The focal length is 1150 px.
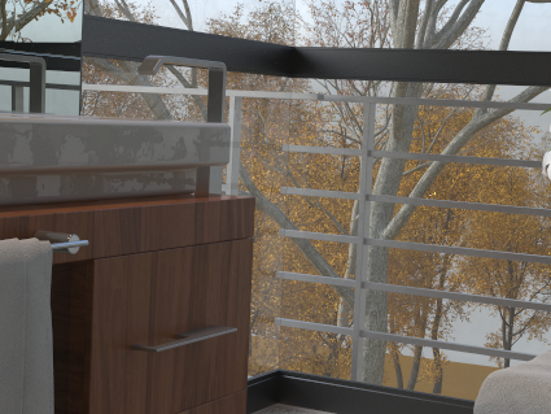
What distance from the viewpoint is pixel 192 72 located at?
15.1 m

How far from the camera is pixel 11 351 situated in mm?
1664

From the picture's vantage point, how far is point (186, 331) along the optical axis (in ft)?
7.22

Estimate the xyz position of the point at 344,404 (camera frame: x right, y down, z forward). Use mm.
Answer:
(205, 584, 3407)

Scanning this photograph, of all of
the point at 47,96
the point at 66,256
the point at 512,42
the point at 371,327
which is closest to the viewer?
the point at 66,256

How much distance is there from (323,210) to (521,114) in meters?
36.5

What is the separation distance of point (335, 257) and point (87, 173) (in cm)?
5104

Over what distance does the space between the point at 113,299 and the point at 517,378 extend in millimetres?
1007

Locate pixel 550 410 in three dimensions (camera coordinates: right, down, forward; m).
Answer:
(0.27, 0.20, 1.10)

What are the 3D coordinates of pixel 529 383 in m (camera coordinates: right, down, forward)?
(0.25, 0.18, 1.13)

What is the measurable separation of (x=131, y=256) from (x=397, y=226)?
47.1ft

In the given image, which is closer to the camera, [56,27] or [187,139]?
[187,139]

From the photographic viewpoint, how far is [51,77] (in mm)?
2509

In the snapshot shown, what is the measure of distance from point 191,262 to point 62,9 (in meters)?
0.69

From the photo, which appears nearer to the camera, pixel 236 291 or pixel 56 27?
pixel 236 291

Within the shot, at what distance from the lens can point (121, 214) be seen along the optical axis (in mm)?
2003

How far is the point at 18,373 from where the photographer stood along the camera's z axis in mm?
1678

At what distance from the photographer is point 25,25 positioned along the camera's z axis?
7.97 feet

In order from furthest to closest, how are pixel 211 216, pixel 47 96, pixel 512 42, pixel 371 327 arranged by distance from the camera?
pixel 371 327 > pixel 512 42 > pixel 47 96 > pixel 211 216

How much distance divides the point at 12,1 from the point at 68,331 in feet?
2.48

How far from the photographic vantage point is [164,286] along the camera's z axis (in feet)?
6.98

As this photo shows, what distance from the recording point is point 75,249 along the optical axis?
1.80 meters

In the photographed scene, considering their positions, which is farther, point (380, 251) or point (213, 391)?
point (380, 251)
